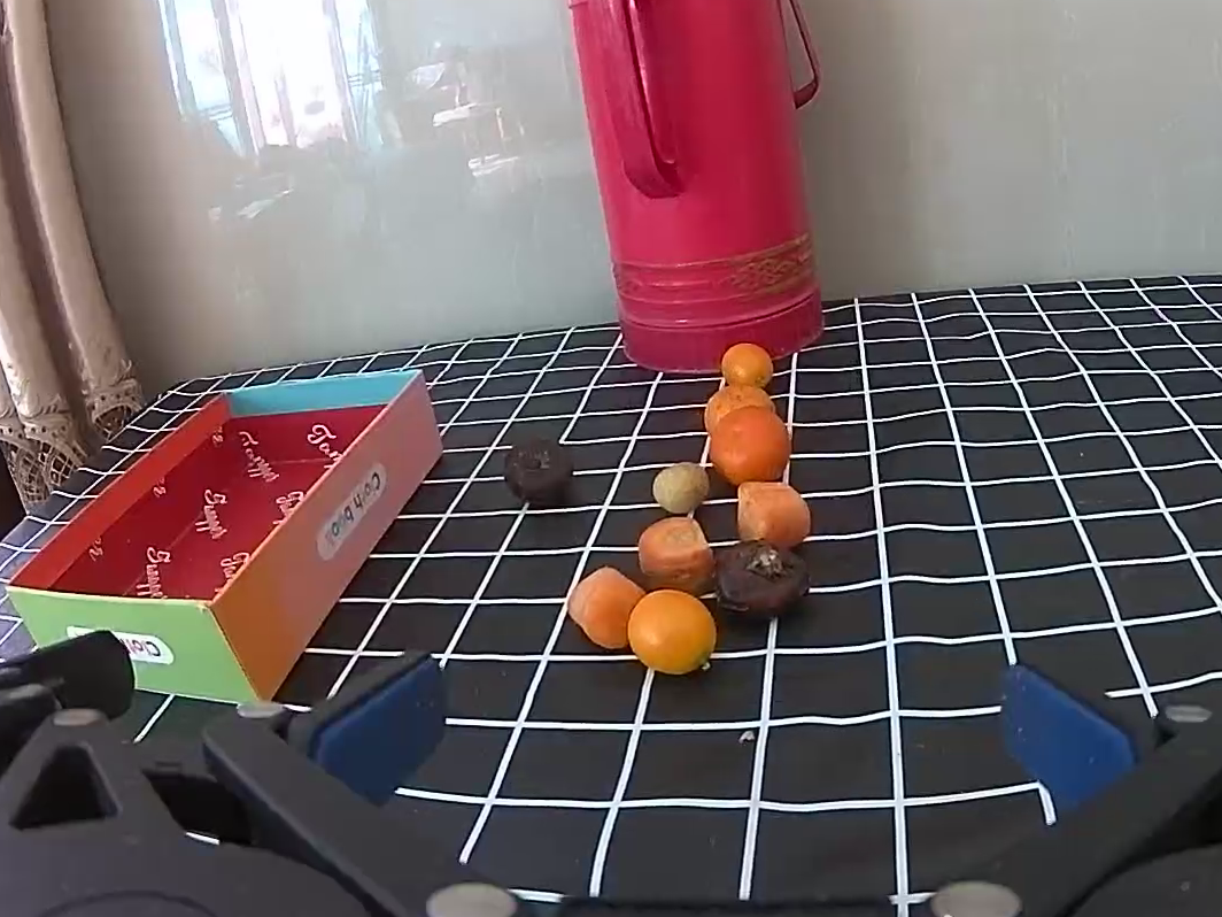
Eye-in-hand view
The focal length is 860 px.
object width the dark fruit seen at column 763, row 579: 3.7 cm
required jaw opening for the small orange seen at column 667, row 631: 3.3 cm
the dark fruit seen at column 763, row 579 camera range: 33.3 cm
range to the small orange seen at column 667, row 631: 30.6 cm
